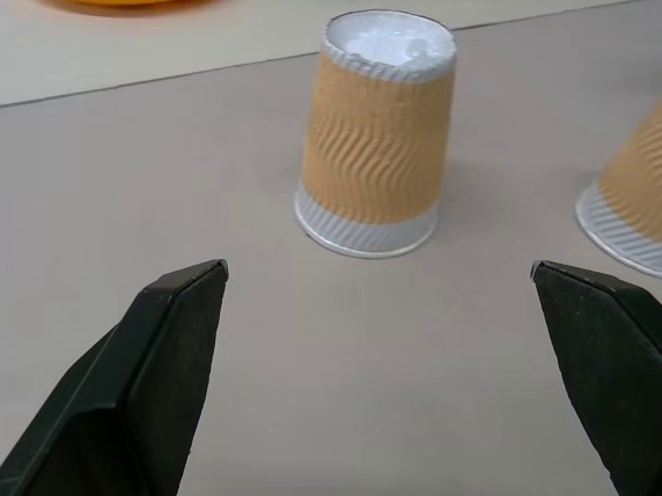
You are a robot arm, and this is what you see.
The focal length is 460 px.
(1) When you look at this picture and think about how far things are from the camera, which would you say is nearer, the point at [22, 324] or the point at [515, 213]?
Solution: The point at [22, 324].
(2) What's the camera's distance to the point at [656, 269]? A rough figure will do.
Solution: 202 mm.
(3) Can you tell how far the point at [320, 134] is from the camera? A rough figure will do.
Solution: 181 mm.
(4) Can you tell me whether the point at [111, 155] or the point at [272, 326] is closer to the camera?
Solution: The point at [272, 326].
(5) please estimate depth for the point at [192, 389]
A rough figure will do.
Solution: 80 mm.
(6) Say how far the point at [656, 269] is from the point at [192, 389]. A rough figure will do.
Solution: 212 mm.
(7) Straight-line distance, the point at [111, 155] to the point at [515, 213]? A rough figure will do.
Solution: 211 mm.
